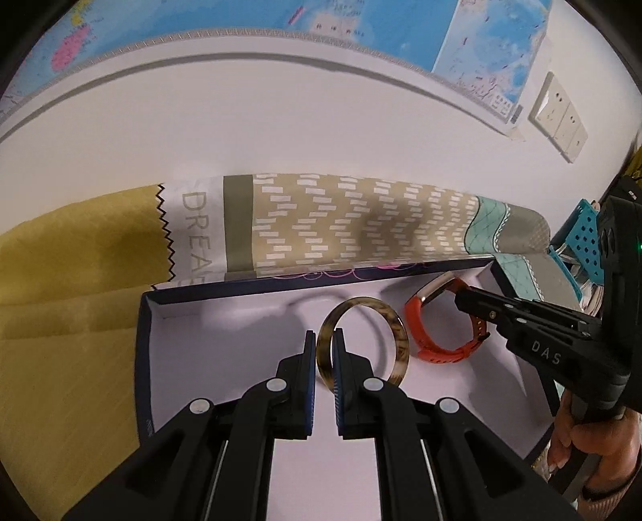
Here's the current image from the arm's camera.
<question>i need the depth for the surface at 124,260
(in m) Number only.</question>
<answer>0.158</answer>
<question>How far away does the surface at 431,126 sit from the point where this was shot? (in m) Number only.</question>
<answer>0.182</answer>
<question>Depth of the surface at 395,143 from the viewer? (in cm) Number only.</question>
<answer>19.0</answer>
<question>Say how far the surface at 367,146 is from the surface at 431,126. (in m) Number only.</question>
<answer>0.069</answer>
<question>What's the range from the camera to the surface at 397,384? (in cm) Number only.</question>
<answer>13.0</answer>
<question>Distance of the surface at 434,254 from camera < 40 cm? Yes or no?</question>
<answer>Yes</answer>
